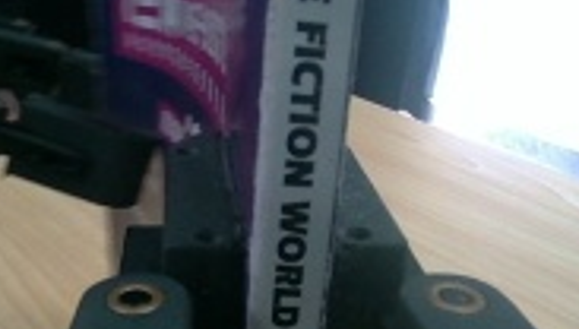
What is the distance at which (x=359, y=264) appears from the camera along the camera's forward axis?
0.244ft

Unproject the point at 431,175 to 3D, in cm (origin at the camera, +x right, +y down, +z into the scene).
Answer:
(10.3, 0.8, 52.9)

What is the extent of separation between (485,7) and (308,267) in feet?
6.492

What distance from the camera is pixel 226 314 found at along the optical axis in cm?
7.8

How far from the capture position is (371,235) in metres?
0.076

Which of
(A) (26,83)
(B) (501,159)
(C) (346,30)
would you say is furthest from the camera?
(B) (501,159)

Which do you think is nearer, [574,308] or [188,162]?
[188,162]

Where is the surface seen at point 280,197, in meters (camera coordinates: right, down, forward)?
(-0.001, 0.003, 0.065)

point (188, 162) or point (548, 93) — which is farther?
point (548, 93)

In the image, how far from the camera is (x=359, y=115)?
0.622 meters

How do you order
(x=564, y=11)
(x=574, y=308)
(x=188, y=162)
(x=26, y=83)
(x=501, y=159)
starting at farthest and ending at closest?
(x=564, y=11) → (x=501, y=159) → (x=574, y=308) → (x=26, y=83) → (x=188, y=162)

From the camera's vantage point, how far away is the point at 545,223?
47.9 centimetres

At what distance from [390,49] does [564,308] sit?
123.2 centimetres

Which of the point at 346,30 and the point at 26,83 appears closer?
the point at 346,30

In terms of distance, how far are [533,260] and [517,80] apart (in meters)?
1.604

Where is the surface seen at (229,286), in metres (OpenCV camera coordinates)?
(-0.007, 0.014, 0.077)

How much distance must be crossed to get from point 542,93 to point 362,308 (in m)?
1.971

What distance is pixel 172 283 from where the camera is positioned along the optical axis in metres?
0.071

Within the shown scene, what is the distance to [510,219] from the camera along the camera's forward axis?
1.570 feet

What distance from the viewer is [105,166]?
189 millimetres

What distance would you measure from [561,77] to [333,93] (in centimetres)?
195.6

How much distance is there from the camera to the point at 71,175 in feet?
0.625
